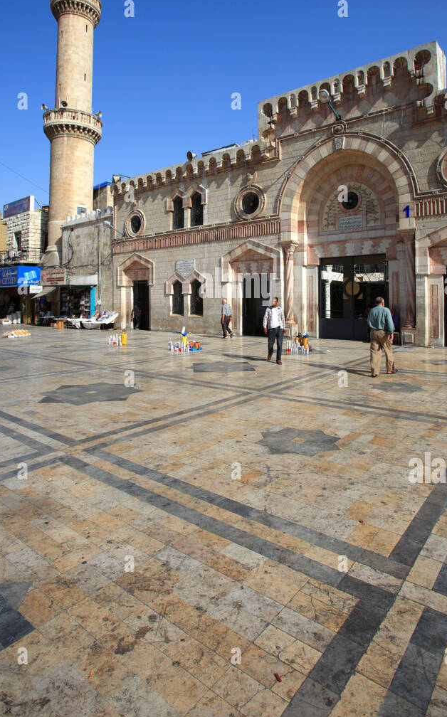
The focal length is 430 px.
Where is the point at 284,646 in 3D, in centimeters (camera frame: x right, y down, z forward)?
(35, 162, 258)

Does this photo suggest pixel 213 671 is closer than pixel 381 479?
Yes

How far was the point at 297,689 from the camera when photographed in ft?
7.56

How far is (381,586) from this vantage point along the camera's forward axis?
10.1ft

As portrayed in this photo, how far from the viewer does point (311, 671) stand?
2416mm

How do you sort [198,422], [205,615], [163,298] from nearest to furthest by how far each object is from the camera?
[205,615], [198,422], [163,298]

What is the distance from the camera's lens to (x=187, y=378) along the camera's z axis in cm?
1045

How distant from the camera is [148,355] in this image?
48.6 ft

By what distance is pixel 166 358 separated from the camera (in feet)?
45.6

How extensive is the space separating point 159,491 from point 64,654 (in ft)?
6.47

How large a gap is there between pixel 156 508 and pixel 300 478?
5.09ft

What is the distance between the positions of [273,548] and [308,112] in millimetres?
17963

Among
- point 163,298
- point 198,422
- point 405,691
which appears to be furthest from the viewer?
point 163,298

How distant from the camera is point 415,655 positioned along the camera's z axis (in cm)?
249

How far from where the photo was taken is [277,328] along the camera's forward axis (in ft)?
39.6

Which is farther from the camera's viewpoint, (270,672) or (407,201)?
(407,201)

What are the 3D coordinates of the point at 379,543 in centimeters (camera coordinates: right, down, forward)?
(126, 146, 354)

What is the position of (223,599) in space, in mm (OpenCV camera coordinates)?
(7, 1560, 2959)

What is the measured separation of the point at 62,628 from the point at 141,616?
46cm

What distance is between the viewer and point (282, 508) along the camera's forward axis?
4110mm

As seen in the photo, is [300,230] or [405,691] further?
[300,230]

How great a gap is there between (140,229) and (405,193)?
50.4 feet

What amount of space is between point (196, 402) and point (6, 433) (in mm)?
3101
